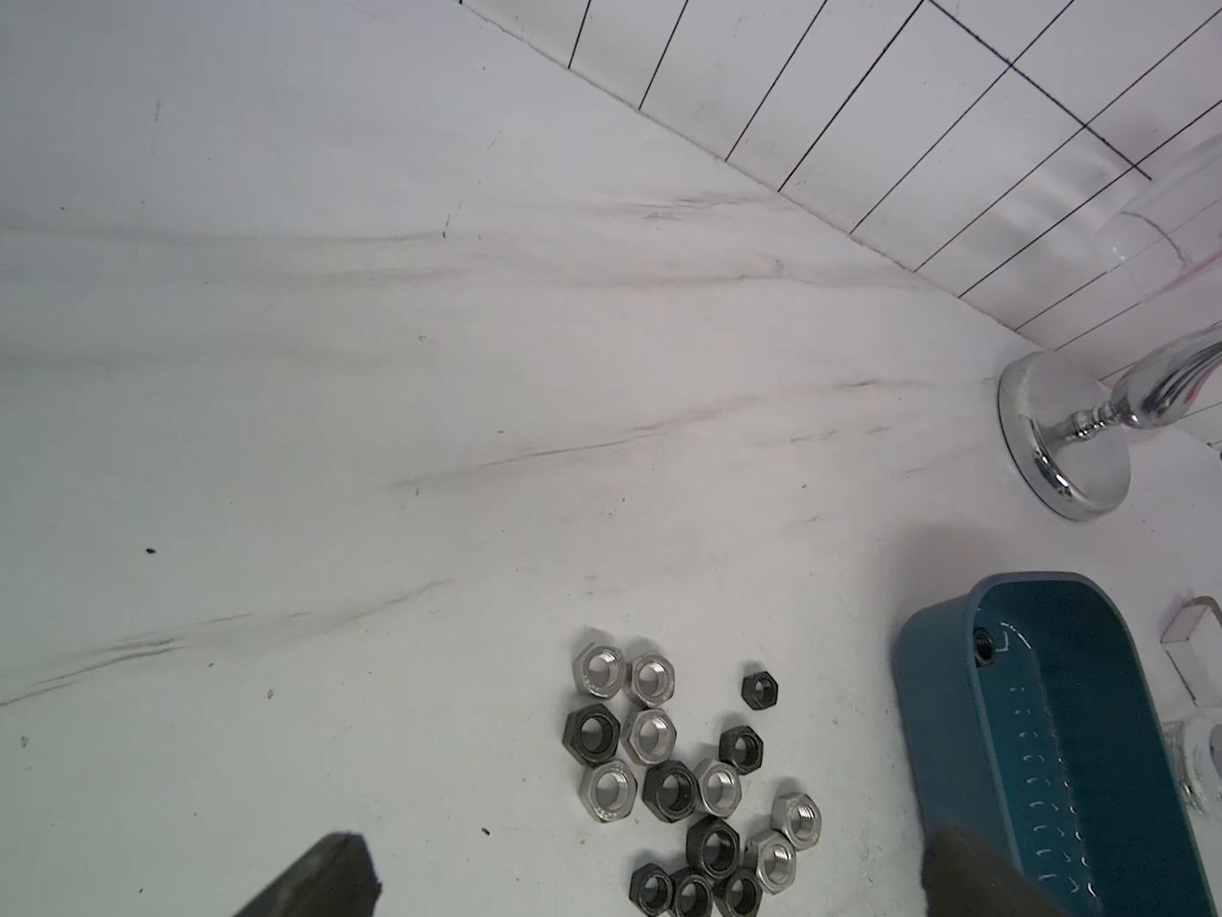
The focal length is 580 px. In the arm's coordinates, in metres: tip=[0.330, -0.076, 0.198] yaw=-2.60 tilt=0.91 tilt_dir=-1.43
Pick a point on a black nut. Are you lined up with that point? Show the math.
Black nut: pixel (736, 745)
Spot straight below the gripper: (437, 786)
Error right in the picture ≈ 0.152 m
Error up in the picture ≈ 0.015 m
Picture right, in the arm's axes = (cos(yaw), sin(yaw)) = (cos(-2.60), sin(-2.60)) = (-0.857, -0.516)
Picture up, in the arm's axes = (-sin(yaw), cos(yaw)) = (0.516, -0.857)
Move = error right · picture right + error up · picture up = 0.152 · (-0.857, -0.516) + 0.015 · (0.516, -0.857) = (-0.123, -0.091) m
New position = tip + move = (0.330, -0.076) + (-0.123, -0.091) = (0.207, -0.167) m
Length of the move = √((-0.123)² + (-0.091)²) = 0.153 m
Lined up (within 0.02 m)? 0.153 ≥ 0.02, so no
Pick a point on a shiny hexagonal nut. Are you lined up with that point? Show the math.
Shiny hexagonal nut: pixel (794, 816)
Spot straight below the gripper: (437, 786)
Error right in the picture ≈ 0.187 m
Error up in the picture ≈ -0.019 m
Picture right, in the arm's axes = (cos(yaw), sin(yaw)) = (cos(-2.60), sin(-2.60)) = (-0.857, -0.516)
Picture up, in the arm's axes = (-sin(yaw), cos(yaw)) = (0.516, -0.857)
Move = error right · picture right + error up · picture up = 0.187 · (-0.857, -0.516) + (-0.019) · (0.516, -0.857) = (-0.170, -0.080) m
New position = tip + move = (0.330, -0.076) + (-0.170, -0.080) = (0.160, -0.156) m
Length of the move = √((-0.170)² + (-0.080)²) = 0.188 m
Lined up (within 0.02 m)? 0.188 ≥ 0.02, so no
